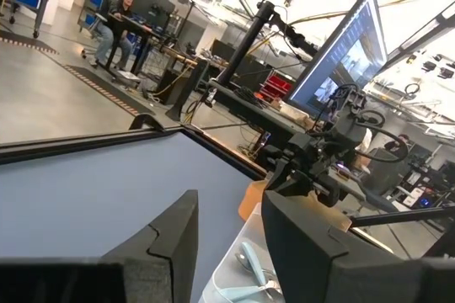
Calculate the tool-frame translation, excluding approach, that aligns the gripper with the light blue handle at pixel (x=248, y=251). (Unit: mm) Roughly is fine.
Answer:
right: 53; down: 224
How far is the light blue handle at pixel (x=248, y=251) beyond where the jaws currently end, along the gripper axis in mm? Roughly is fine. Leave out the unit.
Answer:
243
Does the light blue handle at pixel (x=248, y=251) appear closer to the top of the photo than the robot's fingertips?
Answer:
no
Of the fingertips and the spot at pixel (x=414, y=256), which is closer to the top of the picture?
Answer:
the fingertips
